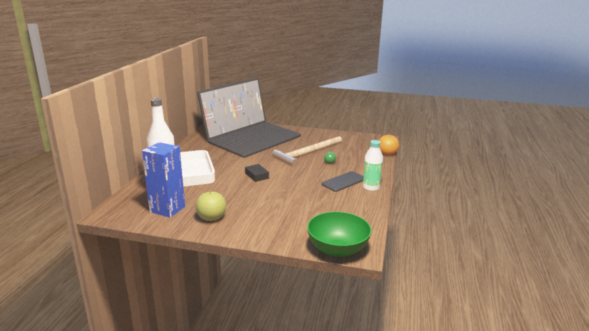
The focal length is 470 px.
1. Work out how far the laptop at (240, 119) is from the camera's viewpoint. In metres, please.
Seen from the camera, the laptop at (240, 119) lies at a depth of 1.95 meters.
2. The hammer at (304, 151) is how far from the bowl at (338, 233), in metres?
The hammer at (304, 151) lies at a distance from the bowl at (338, 233) of about 0.55 meters.
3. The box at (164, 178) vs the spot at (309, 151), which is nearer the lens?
In the comparison between the box at (164, 178) and the spot at (309, 151), the closer to the camera is the box at (164, 178).
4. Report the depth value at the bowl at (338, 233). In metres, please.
The bowl at (338, 233) lies at roughly 1.25 meters from the camera.
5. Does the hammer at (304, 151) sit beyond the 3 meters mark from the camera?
No
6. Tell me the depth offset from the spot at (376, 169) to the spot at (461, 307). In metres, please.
Seen from the camera, the spot at (461, 307) lies further off than the spot at (376, 169) by about 0.85 meters.
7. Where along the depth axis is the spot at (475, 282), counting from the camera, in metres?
The estimated depth of the spot at (475, 282) from the camera is 2.50 meters.
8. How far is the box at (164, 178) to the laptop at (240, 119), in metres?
Measured in 3D, the distance from the box at (164, 178) to the laptop at (240, 119) is 0.71 meters.
